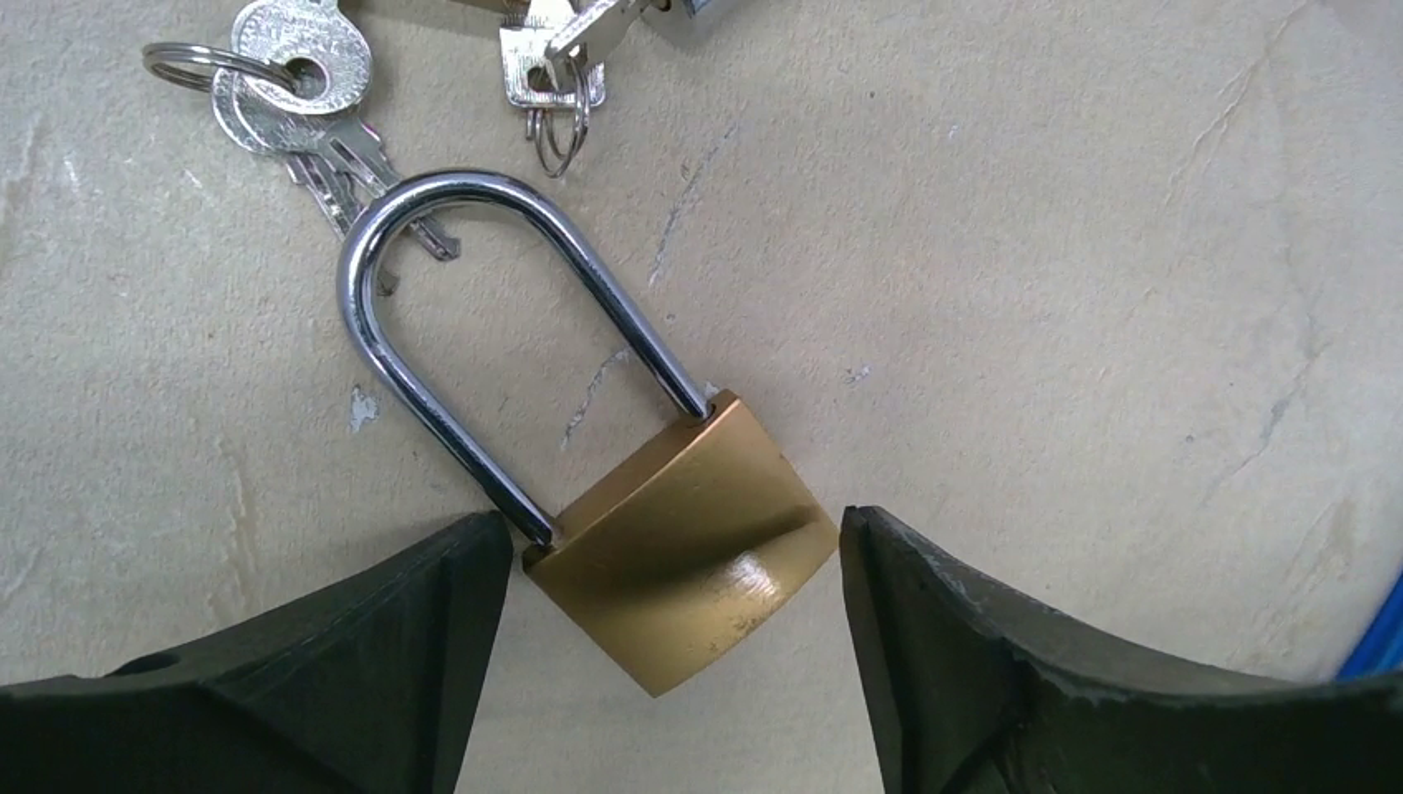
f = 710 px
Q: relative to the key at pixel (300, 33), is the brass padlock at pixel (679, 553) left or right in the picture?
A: right
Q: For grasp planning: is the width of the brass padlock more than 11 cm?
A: no
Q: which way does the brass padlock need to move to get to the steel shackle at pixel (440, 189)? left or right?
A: left
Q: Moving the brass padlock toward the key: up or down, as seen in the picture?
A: up
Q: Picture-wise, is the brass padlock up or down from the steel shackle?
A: down
